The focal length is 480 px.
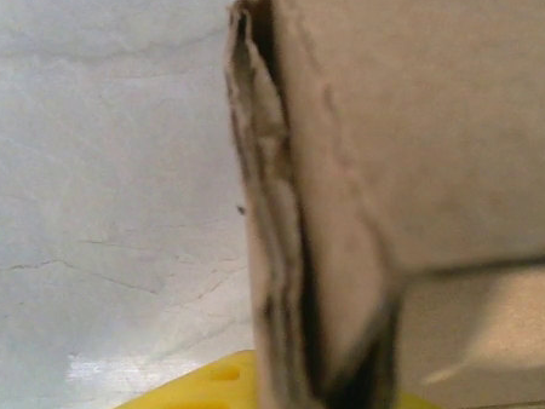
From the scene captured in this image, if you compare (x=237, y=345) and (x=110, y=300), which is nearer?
(x=110, y=300)

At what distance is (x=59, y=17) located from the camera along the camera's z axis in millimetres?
257

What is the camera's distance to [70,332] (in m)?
0.287

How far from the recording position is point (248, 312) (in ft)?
1.022

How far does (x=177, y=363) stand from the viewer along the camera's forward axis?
12.06 inches

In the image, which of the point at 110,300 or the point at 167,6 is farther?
the point at 110,300

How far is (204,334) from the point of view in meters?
0.307

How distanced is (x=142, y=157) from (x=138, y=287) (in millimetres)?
80

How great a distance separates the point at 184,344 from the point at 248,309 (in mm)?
46

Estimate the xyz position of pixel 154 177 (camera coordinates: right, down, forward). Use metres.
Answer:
(-0.071, -0.016, 0.283)

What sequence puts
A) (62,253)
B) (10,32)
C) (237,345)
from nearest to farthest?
1. (10,32)
2. (62,253)
3. (237,345)

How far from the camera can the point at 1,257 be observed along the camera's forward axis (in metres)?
0.271

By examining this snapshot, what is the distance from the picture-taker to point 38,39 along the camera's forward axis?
0.257m

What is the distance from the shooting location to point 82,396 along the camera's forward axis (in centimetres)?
29.5

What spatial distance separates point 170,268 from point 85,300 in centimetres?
5.4

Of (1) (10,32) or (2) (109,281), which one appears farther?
(2) (109,281)

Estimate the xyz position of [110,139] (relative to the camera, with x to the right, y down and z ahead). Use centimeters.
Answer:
(-9.4, -3.8, 27.4)

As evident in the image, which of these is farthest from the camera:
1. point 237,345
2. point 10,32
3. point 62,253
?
point 237,345

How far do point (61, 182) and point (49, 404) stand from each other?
0.455 feet

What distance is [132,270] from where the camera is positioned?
290 millimetres

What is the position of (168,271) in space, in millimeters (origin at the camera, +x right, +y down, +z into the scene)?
(-64, 42, 295)

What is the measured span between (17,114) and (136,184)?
0.075 meters

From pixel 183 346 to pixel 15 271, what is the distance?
111 mm
